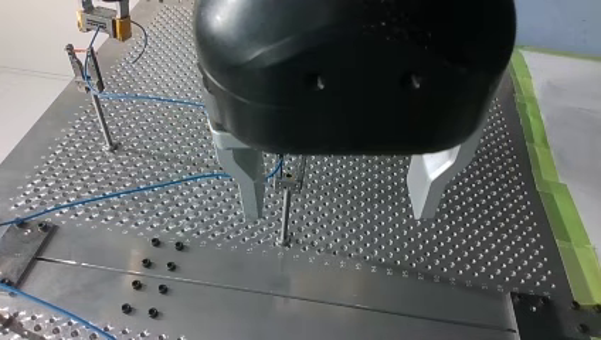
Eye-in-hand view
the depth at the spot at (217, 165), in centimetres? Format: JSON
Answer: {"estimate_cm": 64.8}
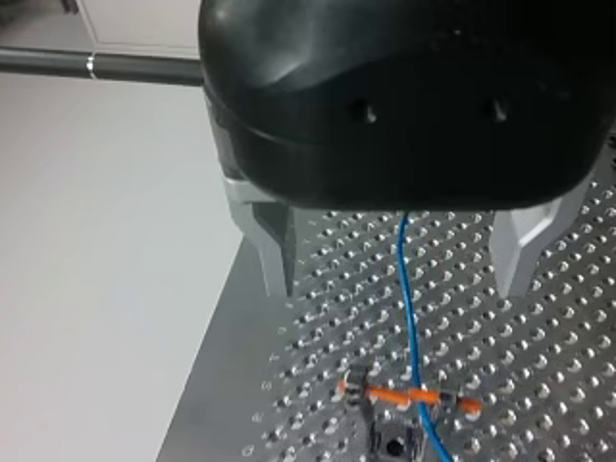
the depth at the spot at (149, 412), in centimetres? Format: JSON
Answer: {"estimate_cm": 112.7}
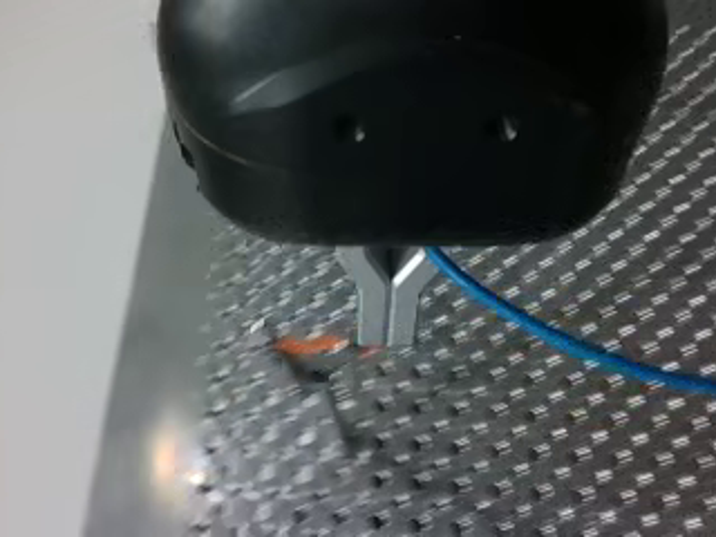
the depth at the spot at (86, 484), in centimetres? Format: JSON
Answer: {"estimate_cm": 35.2}
